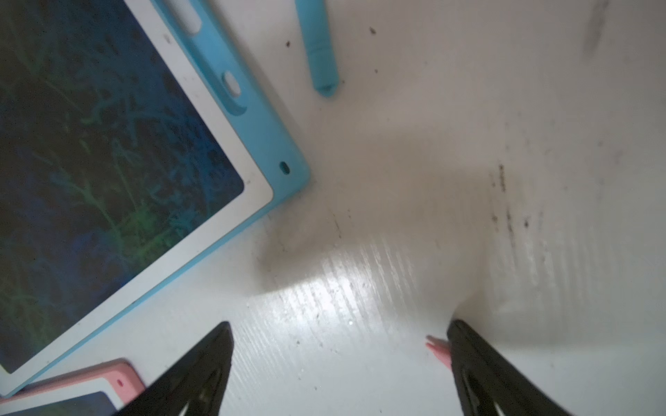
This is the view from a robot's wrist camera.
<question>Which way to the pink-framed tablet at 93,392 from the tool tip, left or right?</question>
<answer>Looks like left.</answer>
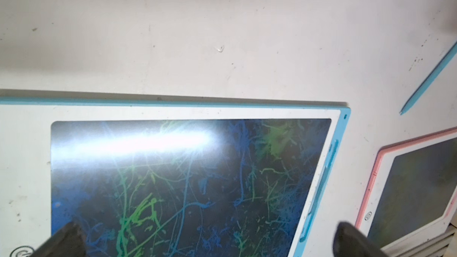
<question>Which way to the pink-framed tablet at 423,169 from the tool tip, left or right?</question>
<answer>Looks like right.</answer>
